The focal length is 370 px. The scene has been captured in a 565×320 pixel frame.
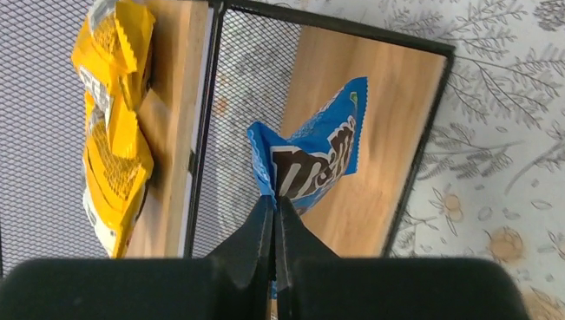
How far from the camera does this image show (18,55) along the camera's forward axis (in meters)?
0.450

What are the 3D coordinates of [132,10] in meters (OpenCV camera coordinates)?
(-0.059, -0.059, 0.144)

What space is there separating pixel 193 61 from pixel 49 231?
43.1 cm

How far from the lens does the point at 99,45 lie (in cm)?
15.6

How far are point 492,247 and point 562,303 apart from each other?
0.040 m

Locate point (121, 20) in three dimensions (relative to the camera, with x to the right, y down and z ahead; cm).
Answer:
(-6.2, -5.4, 14.1)

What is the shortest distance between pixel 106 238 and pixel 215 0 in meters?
0.125

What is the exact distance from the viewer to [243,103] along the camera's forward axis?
46.9cm

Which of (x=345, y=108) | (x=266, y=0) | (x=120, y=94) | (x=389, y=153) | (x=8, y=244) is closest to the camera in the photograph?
(x=120, y=94)

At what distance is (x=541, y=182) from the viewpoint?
0.192m

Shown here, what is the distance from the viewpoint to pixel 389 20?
0.271 m

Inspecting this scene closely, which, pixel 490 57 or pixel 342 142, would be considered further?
pixel 490 57

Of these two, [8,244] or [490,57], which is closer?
[490,57]

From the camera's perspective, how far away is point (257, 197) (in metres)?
0.447

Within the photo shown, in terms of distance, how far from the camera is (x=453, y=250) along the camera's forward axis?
9.28 inches

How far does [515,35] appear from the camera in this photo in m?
0.199

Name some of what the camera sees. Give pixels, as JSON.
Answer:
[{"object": "black wire shelf", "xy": [382, 104]}]

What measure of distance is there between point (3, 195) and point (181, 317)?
529mm
